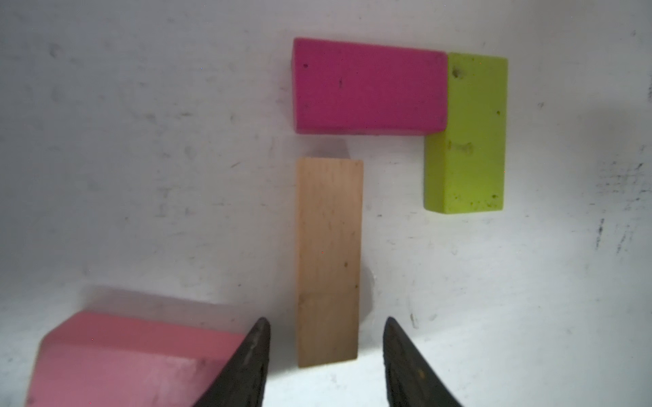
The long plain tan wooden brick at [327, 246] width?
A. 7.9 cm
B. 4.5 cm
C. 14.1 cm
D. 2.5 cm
D
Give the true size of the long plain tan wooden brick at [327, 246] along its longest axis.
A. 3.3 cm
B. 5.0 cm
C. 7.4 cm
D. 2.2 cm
C
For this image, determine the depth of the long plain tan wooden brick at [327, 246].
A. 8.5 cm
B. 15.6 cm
A
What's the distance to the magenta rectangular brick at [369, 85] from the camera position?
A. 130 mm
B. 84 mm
B
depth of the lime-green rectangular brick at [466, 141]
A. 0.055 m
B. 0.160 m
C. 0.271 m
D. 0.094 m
D
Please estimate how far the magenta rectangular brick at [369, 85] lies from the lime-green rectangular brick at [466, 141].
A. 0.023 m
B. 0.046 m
B
